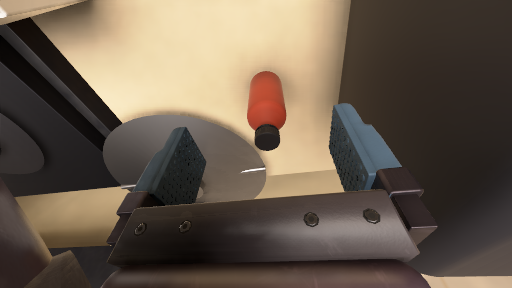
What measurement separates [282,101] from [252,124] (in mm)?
44

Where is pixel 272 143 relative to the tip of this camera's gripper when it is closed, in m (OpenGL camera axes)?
(0.013, -0.004, -0.055)

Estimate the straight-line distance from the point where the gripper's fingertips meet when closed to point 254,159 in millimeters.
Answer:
244

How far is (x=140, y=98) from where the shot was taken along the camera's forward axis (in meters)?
0.29

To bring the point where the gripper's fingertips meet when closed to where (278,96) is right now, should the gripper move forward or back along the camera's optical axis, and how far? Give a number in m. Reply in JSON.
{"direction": "forward", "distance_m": 0.081}

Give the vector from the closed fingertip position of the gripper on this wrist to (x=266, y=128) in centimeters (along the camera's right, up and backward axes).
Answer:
(0.7, 1.1, -5.0)

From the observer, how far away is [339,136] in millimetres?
107

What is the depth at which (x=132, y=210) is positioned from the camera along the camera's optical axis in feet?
0.27

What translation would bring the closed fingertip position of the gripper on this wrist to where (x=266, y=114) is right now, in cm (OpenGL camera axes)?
(0.8, 2.6, -6.3)

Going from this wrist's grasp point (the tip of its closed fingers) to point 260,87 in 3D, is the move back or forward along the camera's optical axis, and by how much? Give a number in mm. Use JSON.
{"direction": "forward", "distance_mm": 91}

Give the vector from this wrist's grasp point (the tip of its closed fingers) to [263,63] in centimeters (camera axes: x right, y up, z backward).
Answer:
(0.7, 10.3, -11.8)

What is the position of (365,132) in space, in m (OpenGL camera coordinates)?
(0.053, 0.006, -0.089)

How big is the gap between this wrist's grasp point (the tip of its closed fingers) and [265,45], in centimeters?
15.7

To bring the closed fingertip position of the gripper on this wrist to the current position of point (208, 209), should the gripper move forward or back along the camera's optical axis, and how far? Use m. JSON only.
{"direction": "back", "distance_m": 0.063}

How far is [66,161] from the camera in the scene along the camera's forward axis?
0.39 meters

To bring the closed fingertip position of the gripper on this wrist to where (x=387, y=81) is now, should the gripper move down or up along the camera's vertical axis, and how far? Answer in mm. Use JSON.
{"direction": "up", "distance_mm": 43}

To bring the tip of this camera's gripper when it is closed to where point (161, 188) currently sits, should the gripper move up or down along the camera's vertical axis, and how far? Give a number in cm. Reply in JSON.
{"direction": "down", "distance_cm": 2.7}

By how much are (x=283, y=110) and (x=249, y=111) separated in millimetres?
38

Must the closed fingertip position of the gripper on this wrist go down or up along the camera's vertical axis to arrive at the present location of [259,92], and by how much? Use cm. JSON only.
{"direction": "up", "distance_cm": 5.5}

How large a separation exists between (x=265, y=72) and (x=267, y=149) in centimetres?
11.7
